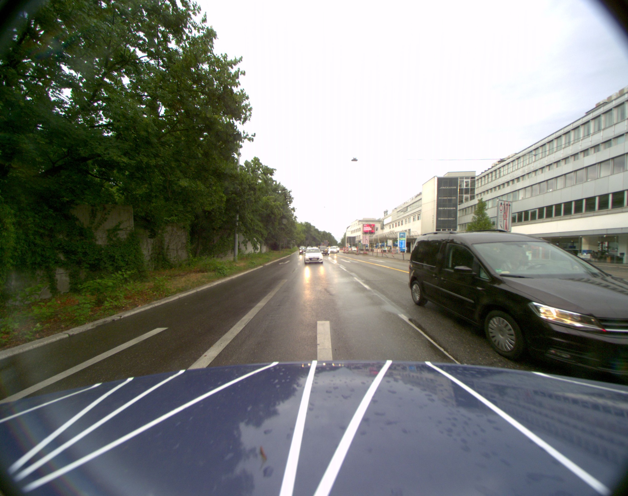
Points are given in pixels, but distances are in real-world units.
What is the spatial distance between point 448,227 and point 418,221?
1227 centimetres

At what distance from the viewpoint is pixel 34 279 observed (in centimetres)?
660

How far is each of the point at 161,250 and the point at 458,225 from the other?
196 ft

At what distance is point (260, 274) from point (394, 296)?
30.3 feet

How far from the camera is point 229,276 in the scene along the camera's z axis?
12.3 m

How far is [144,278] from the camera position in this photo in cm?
947

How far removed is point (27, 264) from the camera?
6.17 m

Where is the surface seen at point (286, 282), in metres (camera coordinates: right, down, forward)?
(-1.41, 1.54, 10.62)

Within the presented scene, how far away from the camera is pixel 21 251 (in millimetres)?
5924

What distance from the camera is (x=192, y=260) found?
14.0m

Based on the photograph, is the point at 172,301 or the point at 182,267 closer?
the point at 172,301

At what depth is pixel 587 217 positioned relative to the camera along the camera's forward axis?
24204 millimetres

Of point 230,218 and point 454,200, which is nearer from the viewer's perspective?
point 230,218

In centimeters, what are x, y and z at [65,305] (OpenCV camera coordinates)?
(-683, 151, 604)

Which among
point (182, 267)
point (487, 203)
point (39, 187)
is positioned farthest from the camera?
point (487, 203)

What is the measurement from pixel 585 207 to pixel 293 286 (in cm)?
4042

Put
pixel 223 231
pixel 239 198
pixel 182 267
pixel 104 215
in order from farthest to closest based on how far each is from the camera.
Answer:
1. pixel 223 231
2. pixel 239 198
3. pixel 182 267
4. pixel 104 215

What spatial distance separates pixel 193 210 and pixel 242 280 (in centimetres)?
470

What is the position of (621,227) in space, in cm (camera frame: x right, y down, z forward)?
(2938, -220, 2118)

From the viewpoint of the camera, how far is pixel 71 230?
7.39 meters

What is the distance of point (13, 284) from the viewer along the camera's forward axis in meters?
6.06

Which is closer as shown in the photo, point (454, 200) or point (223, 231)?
point (223, 231)

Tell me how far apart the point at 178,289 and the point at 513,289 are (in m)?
9.84
